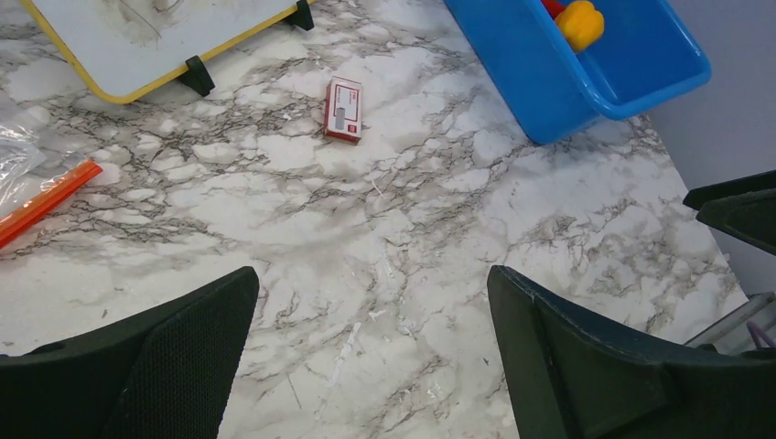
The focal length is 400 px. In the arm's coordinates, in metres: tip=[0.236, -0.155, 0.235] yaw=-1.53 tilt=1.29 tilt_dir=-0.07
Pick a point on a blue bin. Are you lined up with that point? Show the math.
Blue bin: at (564, 87)
Going straight down, the gripper lands at: (282, 339)
Offset right in the picture ≈ 0.280 m
Offset up in the picture ≈ 0.288 m
Picture right, in the arm's axes = (cos(yaw), sin(yaw)) = (cos(-1.53), sin(-1.53)) = (0.041, -0.999)
Picture up, in the arm's axes = (-sin(yaw), cos(yaw)) = (0.999, 0.041)
Move = offset right * picture right + offset up * picture up = 0.280 * (0.041, -0.999) + 0.288 * (0.999, 0.041) = (0.299, -0.268) m
New position = tip + move = (0.236, -0.155) + (0.299, -0.268) = (0.535, -0.423) m
Distance to move = sqrt(0.299^2 + (-0.268)^2) = 0.402 m
Lined up (within 0.02 m)? 0.402 >= 0.02, so no
